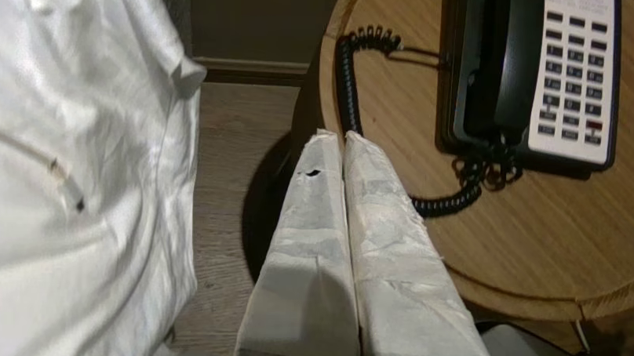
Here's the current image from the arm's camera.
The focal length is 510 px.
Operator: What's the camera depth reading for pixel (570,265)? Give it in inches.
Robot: 17.6in.
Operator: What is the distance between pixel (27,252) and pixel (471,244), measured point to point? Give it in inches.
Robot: 13.3in.
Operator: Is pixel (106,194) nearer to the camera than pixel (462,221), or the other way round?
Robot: Pixel (106,194).
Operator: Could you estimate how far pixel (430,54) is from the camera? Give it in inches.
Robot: 18.6in.
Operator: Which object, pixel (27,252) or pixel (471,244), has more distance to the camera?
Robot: Pixel (471,244).
